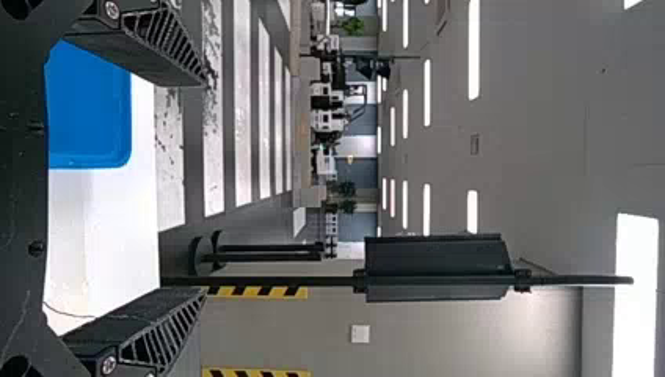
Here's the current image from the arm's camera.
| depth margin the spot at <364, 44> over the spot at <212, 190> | 24.8 feet. |
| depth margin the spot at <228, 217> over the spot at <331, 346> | 2.0 feet. |
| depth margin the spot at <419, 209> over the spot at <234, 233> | 12.2 feet. |
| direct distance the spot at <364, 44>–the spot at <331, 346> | 31.3 feet. |
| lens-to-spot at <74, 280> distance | 1.3 feet. |
